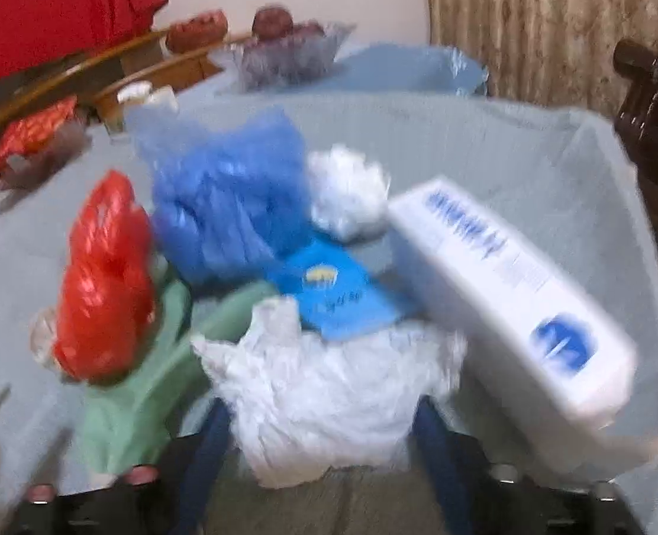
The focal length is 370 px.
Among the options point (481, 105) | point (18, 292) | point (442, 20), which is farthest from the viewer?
point (442, 20)

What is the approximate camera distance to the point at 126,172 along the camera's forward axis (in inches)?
15.32

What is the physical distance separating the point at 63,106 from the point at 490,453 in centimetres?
82.8

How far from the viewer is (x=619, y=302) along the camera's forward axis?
0.133 m

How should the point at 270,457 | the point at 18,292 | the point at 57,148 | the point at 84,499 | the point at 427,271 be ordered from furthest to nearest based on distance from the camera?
the point at 57,148 > the point at 18,292 > the point at 427,271 > the point at 270,457 > the point at 84,499

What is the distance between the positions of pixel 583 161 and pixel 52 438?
394mm

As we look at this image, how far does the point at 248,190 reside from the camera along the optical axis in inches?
6.14

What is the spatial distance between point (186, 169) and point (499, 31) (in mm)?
2253

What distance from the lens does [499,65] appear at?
176.1cm

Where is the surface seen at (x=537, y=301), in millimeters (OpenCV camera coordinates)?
(60, 8, 92)

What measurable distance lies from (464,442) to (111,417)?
0.401 feet

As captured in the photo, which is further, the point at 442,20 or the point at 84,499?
the point at 442,20

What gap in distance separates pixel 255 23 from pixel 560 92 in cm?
181.2

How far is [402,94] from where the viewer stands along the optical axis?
1.165 ft

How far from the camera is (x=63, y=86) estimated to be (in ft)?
2.867

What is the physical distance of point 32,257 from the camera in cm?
29.0

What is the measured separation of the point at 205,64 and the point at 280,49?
858 mm

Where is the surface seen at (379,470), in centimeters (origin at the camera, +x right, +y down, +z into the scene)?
(1.8, 7.1, 11.2)

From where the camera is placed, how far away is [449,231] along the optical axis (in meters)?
0.120

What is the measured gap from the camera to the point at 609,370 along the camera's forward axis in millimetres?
72

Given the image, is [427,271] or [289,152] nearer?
[427,271]

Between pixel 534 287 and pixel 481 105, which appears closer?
pixel 534 287

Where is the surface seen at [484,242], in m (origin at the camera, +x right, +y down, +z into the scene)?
(0.051, -0.009, 0.112)
